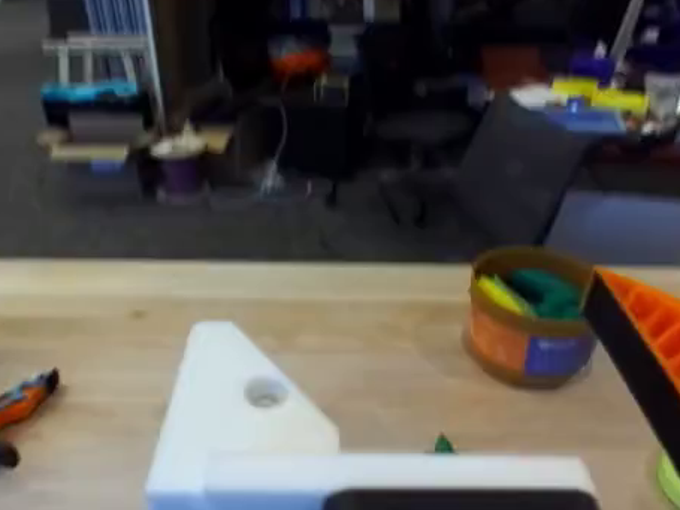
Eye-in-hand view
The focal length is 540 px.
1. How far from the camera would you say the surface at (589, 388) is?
About 56.2 centimeters
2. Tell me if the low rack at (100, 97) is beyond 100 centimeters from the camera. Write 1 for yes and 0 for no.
1
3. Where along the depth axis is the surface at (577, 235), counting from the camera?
About 159.2 centimeters
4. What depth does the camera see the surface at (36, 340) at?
About 62.3 centimeters
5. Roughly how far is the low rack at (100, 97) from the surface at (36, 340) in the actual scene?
About 283.3 centimeters
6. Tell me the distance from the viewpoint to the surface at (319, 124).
About 305.8 centimeters
